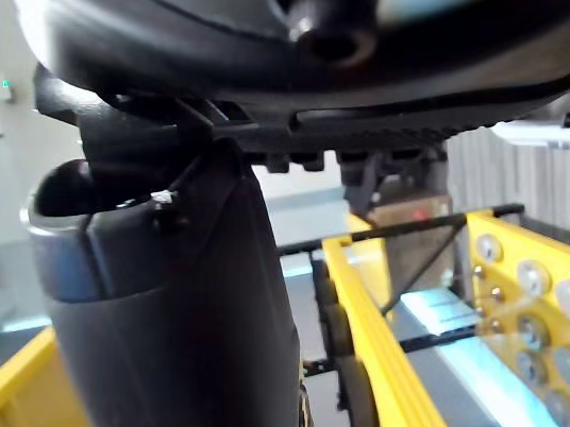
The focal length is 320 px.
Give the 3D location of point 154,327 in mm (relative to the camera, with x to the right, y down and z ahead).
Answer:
(-21, 18, 53)

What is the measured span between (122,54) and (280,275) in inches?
2.28

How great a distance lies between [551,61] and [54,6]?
0.087 metres

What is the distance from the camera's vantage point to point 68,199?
0.065 m

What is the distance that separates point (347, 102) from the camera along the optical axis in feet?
0.204

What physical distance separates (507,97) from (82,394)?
100 mm

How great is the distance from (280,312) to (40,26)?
0.074m

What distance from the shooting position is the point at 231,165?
7.0 cm

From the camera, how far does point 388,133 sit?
0.253 ft

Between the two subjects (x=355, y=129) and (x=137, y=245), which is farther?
(x=355, y=129)

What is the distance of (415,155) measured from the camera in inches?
3.59

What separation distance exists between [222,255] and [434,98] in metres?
0.053

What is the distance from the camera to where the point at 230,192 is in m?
0.067

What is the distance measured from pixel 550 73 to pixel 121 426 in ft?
0.343

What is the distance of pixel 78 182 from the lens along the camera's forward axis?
2.63 inches

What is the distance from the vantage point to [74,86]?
0.207ft

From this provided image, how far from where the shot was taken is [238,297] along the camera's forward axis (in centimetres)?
6.4

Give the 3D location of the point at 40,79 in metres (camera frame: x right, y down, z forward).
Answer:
(-0.051, -0.028, 0.067)

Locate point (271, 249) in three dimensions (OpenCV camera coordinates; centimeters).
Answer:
(-0.3, 0.9, 8.0)
